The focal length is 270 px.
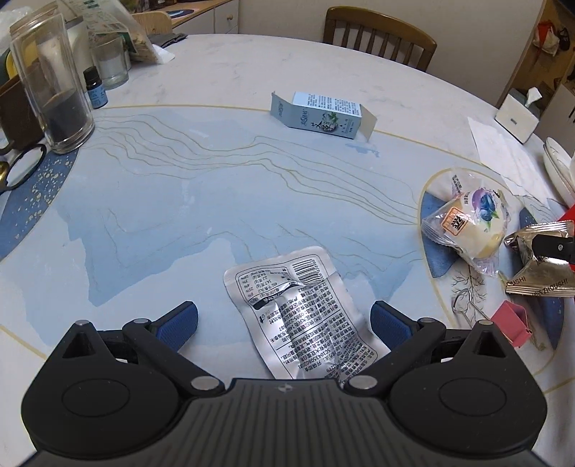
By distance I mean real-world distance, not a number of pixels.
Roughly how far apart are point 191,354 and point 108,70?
41.6 cm

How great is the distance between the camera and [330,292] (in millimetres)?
155

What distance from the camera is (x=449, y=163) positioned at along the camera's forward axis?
26.8cm

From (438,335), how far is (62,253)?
251 millimetres

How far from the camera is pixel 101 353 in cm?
6.3

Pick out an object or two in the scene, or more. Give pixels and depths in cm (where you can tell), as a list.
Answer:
- wire clip (464,302)
- silver foil pouch (298,309): 14.8 cm
- small bottle (95,90): 24.9 cm
- pink clip (510,323)
- pale blue carton (323,115): 24.2 cm

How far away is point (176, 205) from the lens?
0.198m

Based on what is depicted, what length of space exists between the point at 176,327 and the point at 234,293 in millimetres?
56

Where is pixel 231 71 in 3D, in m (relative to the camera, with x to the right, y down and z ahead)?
(-0.076, -0.243, 0.329)

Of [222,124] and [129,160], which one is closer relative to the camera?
[129,160]

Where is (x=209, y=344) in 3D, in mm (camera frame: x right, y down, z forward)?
(-45, 63, 148)

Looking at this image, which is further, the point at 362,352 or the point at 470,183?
the point at 470,183

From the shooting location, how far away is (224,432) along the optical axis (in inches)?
1.68

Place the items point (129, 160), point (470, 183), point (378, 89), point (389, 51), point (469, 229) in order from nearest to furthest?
point (469, 229), point (129, 160), point (470, 183), point (378, 89), point (389, 51)

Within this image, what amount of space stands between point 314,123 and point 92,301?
25.0 cm

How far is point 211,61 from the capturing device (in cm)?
34.8

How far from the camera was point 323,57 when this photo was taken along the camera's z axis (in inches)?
15.32

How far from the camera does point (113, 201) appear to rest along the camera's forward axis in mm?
194
